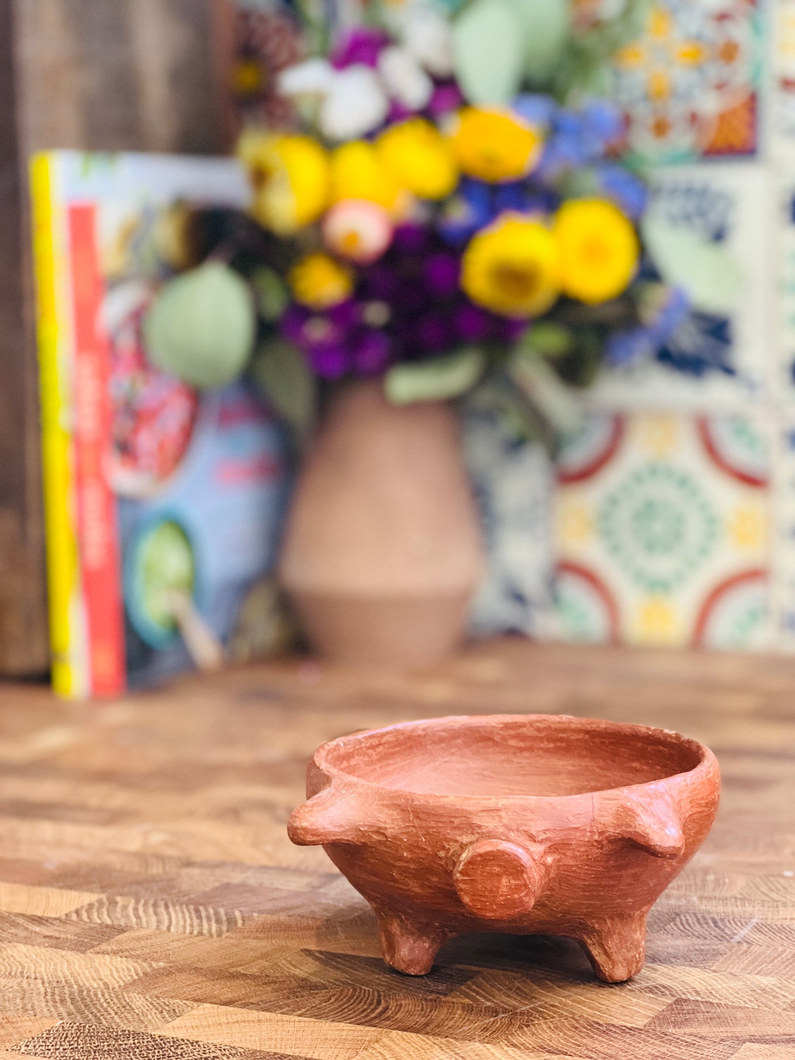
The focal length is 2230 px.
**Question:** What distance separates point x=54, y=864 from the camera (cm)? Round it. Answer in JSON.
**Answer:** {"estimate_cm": 78}

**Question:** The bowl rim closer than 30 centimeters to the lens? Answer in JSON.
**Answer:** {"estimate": false}

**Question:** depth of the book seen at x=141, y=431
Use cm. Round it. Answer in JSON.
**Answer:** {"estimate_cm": 106}

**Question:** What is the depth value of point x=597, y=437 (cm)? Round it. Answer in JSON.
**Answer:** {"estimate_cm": 115}

